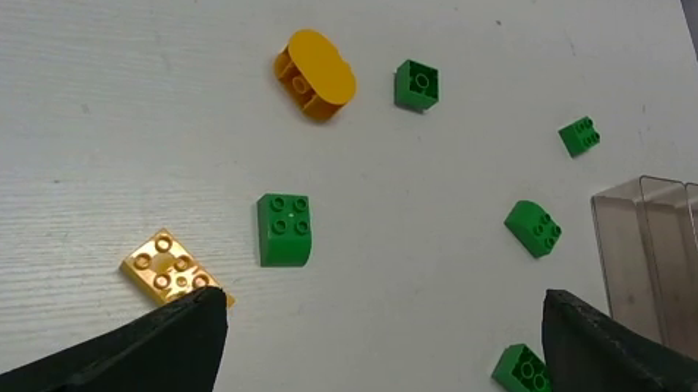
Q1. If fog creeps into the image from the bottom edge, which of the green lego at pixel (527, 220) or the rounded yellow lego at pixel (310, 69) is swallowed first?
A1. the green lego

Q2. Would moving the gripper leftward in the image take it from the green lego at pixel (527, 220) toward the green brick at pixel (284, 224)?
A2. yes

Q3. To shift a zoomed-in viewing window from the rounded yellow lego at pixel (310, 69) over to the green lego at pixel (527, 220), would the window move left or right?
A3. right

